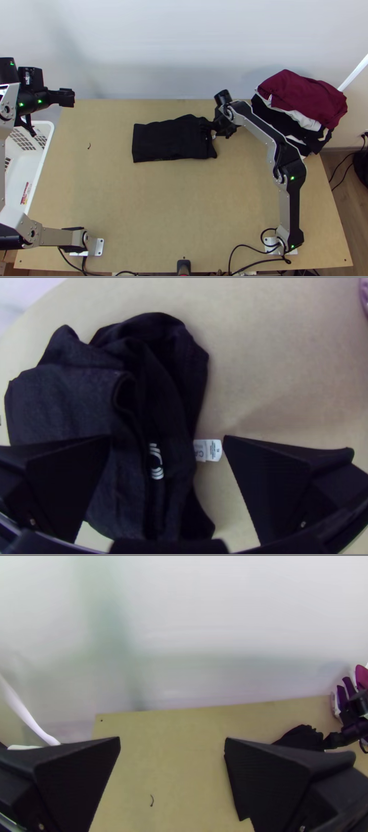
Q: Depth check: which is nearer the camera, the white tag located at (210, 450) or point (42, 392)?
A: point (42, 392)
Q: depth of point (92, 432)
Report lengths in millimetres. Digits only.
A: 91
Q: Checking: how far is point (208, 395) from my camera right now in millimetres? Digits only.
A: 133
Q: The white tag located at (210, 450) and point (42, 392): distance in millimetres? Digits only.
A: 135
Q: Based on this photo, what's the distance between point (293, 335) and point (217, 418) in millimetres? Digits only.
A: 91
